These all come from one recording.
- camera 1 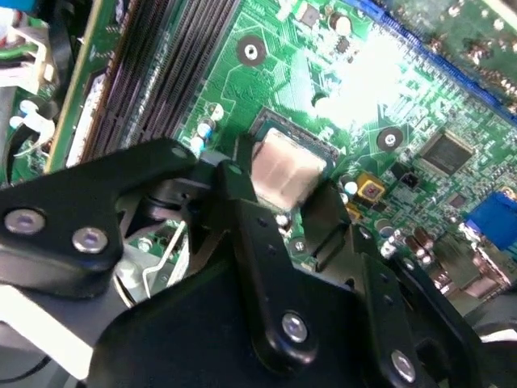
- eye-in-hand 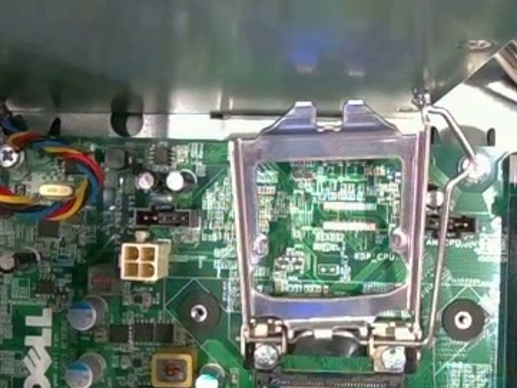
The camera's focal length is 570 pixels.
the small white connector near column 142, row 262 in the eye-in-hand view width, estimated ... 1.3cm
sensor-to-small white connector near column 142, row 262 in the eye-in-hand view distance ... 14.9cm
